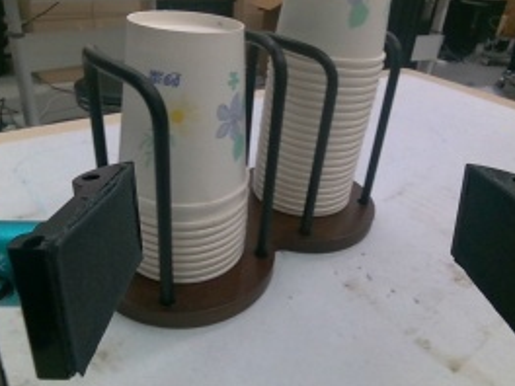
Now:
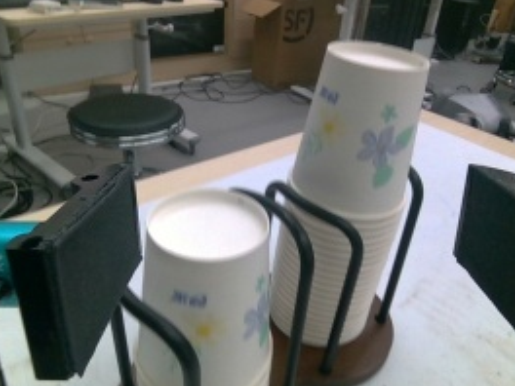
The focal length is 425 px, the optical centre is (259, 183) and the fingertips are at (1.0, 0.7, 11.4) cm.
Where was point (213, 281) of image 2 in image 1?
[186, 60]
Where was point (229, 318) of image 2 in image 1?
[201, 106]
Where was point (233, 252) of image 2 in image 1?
[205, 33]
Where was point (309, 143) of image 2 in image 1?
out of view
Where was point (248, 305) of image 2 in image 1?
[221, 98]
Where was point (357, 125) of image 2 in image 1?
out of view
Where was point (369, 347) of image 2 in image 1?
[350, 220]
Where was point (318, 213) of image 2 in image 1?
[295, 45]
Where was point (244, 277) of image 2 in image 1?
[216, 62]
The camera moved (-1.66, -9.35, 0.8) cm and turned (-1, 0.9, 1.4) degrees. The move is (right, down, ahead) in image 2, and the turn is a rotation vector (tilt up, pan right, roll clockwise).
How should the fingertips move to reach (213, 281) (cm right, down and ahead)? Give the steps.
Same point in image 1: (186, 60)
Lens distortion: small
With the camera's turn undone = (186, 60) rotated by (1, -0.9, -1.4) degrees = (176, 53)
Parallax in y = 53 - 281 = -228 px
Pixels from centre = 53 - 183 = -130 px
Depth = (focal length * move down - pixels from centre * move ahead) / parallax = (425 * (-9.35) - (-130) * 0.8) / (-228) = (-3973.75 - (-104)) / (-228) = -3869.75 / (-228) = 17.0 cm
Right of the camera = (x - centre x) * depth / focal length = (213 - 259) * 17.0 / 425 = -1.8 cm
Down from the camera = (y - centre y) * depth / focal length = (281 - 183) * 17.0 / 425 = 3.9 cm
From the fingertips = (right, down, depth) - fingertips = (-1.8, 3.9, 17.0) - (1.0, 0.7, 11.4) = (-2.8, 3.2, 5.6) cm
Between the fingers? no
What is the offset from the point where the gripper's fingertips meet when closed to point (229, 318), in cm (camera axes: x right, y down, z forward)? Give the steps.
Same point in image 1: (201, 106)
Lens distortion: small
With the camera's turn undone = (201, 106) rotated by (1, -0.9, -1.4) degrees = (192, 100)
Parallax in y = 100 - 318 = -218 px
Pixels from centre = 100 - 183 = -83 px
Depth = (focal length * move down - pixels from centre * move ahead) / parallax = (425 * (-9.35) - (-83) * 0.8) / (-218) = (-3973.75 - (-66.4)) / (-218) = -3907.35 / (-218) = 17.9 cm
Right of the camera = (x - centre x) * depth / focal length = (229 - 259) * 17.9 / 425 = -1.3 cm
Down from the camera = (y - centre y) * depth / focal length = (318 - 183) * 17.9 / 425 = 5.7 cm
From the fingertips = (right, down, depth) - fingertips = (-1.3, 5.7, 17.9) - (1.0, 0.7, 11.4) = (-2.3, 5.0, 6.5) cm
Between the fingers? no
